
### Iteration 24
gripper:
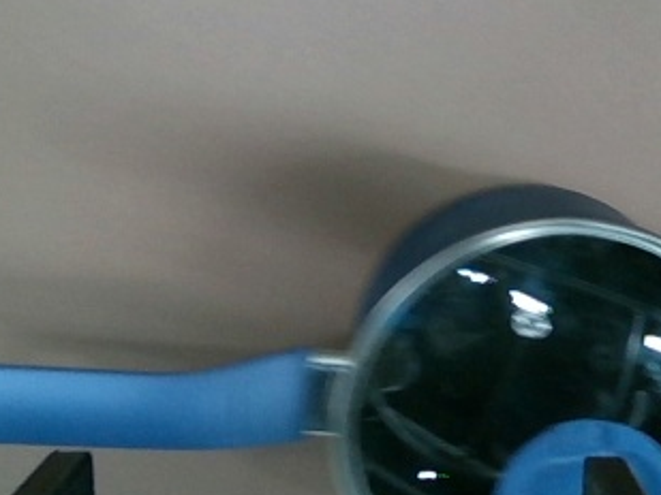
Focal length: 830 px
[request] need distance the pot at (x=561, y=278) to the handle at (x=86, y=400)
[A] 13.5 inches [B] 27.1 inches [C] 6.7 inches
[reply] [C]
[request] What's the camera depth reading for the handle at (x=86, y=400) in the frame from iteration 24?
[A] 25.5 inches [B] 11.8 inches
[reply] [B]
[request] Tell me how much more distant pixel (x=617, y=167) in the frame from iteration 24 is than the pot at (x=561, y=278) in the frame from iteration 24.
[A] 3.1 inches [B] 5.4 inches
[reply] [A]

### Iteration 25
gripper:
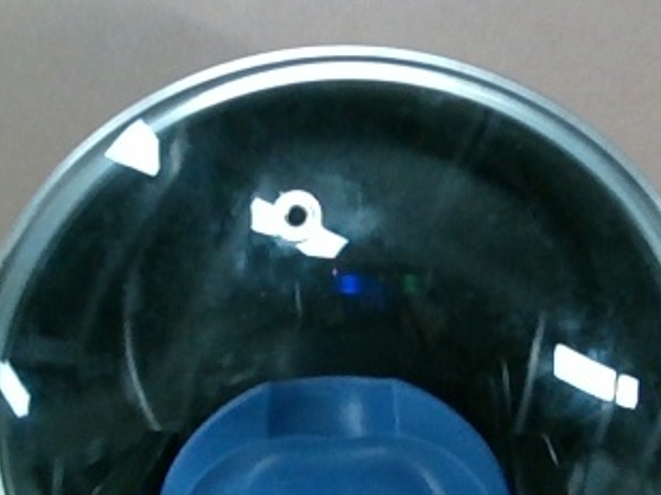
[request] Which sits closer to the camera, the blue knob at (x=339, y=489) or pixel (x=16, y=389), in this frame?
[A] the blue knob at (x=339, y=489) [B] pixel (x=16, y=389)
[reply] [A]
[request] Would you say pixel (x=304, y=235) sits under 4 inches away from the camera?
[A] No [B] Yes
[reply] [A]

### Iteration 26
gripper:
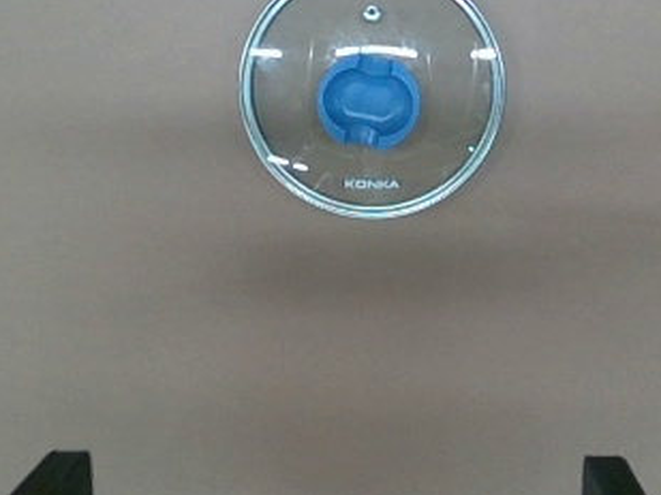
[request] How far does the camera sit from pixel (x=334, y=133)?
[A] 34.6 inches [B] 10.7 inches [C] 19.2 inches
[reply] [C]
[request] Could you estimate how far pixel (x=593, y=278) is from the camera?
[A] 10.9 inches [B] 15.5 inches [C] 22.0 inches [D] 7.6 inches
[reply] [C]
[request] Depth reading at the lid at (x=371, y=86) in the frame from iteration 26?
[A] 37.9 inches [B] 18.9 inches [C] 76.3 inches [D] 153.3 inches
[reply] [B]
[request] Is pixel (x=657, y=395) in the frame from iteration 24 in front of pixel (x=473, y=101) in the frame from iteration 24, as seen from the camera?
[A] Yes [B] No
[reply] [A]
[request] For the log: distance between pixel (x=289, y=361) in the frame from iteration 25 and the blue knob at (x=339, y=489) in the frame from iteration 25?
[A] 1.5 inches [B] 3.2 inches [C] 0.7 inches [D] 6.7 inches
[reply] [A]
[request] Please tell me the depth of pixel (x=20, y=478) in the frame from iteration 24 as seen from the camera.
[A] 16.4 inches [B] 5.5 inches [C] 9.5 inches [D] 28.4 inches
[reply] [A]
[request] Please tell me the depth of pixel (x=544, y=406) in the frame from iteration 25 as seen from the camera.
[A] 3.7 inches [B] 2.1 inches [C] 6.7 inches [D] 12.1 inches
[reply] [C]
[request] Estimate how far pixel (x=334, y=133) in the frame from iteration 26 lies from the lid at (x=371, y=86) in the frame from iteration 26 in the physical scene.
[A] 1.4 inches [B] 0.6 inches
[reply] [A]
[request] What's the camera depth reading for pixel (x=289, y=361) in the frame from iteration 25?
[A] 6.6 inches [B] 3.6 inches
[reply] [A]
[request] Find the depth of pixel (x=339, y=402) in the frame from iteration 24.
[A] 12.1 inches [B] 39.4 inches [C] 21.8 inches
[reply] [A]
